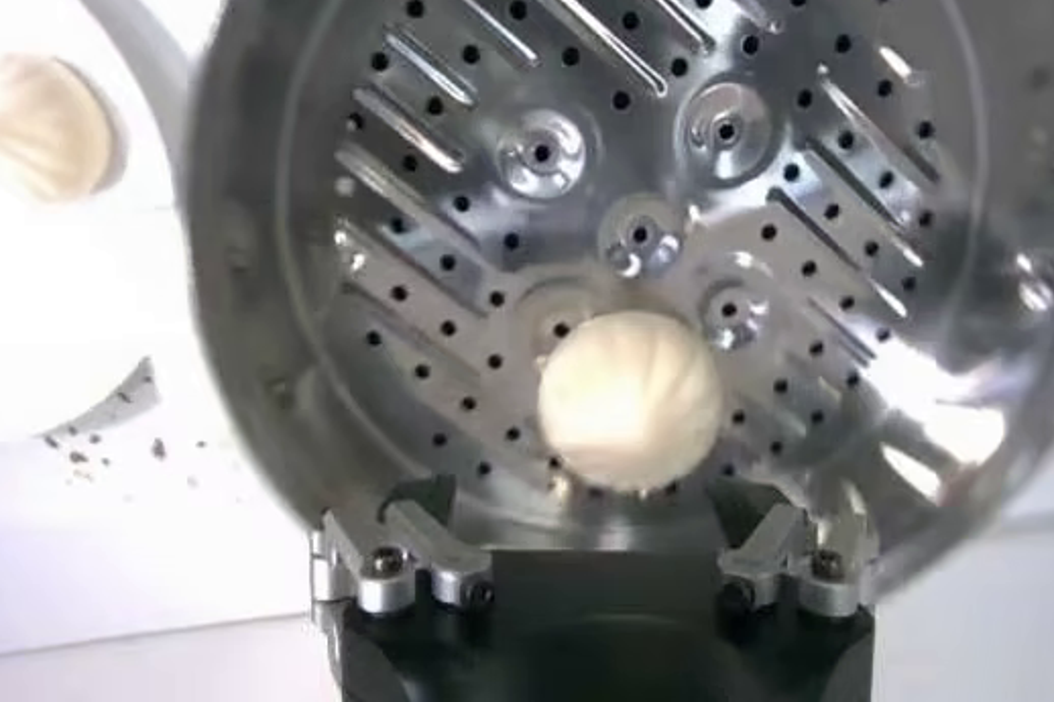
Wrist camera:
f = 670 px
**Question:** What's the minimum gripper opening that fits around the tray baozi? Measure in cm.
**Answer:** approximately 7.4 centimeters

**Question:** What's the depth to the tray baozi? Measure in cm.
**Answer:** approximately 25.0 centimeters

